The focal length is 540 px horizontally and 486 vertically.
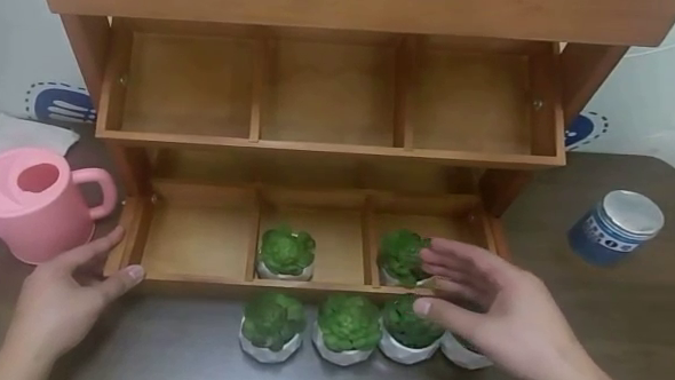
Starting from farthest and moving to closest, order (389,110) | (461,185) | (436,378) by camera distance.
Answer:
(461,185) > (436,378) > (389,110)

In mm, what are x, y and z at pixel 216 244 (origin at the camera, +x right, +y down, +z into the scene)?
(-140, 70, 622)

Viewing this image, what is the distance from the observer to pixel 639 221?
617 mm

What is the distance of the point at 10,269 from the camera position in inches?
23.23

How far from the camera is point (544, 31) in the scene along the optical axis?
343 mm

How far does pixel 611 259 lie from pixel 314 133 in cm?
41.0

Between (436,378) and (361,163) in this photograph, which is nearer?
(436,378)

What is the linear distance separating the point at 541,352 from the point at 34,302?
0.418 m

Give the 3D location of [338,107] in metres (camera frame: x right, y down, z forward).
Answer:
(0.001, -0.086, 0.498)

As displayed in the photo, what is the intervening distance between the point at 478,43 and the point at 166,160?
423mm

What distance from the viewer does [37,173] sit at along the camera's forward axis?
0.516 meters

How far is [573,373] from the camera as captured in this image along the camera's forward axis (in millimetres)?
428

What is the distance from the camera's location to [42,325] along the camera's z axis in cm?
45.1

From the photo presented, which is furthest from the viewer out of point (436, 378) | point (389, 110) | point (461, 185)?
point (461, 185)

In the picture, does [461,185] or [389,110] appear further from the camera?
[461,185]

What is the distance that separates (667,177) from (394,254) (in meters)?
0.463

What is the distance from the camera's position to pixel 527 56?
52.9cm

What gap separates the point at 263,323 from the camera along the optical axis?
527mm

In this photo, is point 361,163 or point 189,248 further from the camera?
point 361,163

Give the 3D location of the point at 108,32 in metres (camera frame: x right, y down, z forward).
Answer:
(-0.198, -0.150, 0.436)

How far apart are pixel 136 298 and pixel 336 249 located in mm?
239

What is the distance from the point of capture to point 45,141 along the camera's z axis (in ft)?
2.234

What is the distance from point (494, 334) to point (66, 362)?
398 millimetres
